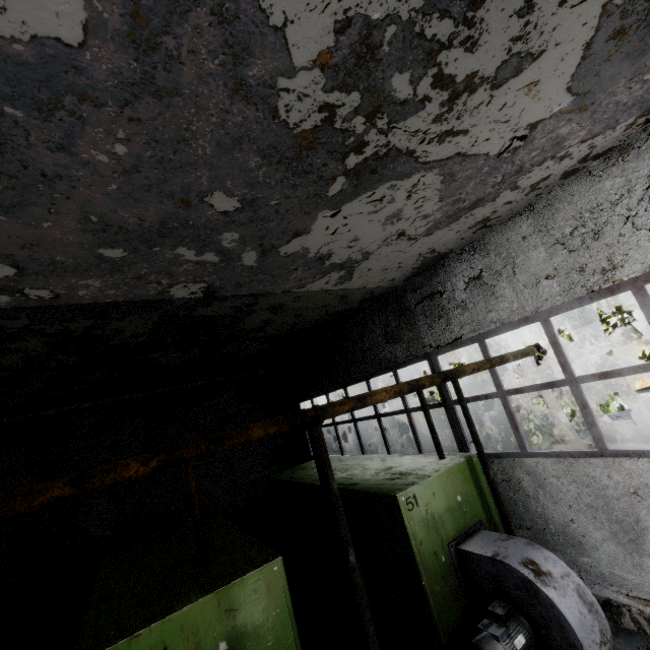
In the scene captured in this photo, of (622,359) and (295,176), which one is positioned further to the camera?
(622,359)

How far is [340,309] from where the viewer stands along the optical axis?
8867mm

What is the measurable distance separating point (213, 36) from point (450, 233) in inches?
194

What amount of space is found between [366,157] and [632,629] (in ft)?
26.3

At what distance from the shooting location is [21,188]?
2.70 metres

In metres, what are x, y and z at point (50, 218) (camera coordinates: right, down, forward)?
(-2.61, -1.01, 3.09)

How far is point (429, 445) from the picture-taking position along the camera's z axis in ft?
60.3

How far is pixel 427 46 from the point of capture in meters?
2.47

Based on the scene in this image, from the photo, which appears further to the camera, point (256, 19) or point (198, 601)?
point (198, 601)

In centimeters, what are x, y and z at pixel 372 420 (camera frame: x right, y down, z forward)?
(249, 505, 1711)

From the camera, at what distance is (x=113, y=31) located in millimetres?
1886

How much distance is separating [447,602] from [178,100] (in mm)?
6781

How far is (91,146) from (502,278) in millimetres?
6391

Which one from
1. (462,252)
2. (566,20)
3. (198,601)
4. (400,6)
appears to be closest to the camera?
(400,6)

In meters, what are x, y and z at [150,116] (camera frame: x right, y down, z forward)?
(-1.29, -1.55, 2.41)

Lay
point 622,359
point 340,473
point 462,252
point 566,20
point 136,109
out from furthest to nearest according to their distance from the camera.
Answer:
point 622,359, point 340,473, point 462,252, point 566,20, point 136,109

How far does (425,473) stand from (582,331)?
541 centimetres

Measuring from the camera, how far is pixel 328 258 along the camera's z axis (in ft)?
18.3

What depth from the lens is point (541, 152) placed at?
4.27 m

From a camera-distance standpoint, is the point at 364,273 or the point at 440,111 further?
the point at 364,273

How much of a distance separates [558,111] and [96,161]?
4.64 meters

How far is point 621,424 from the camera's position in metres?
15.9

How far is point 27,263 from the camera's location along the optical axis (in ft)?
11.8
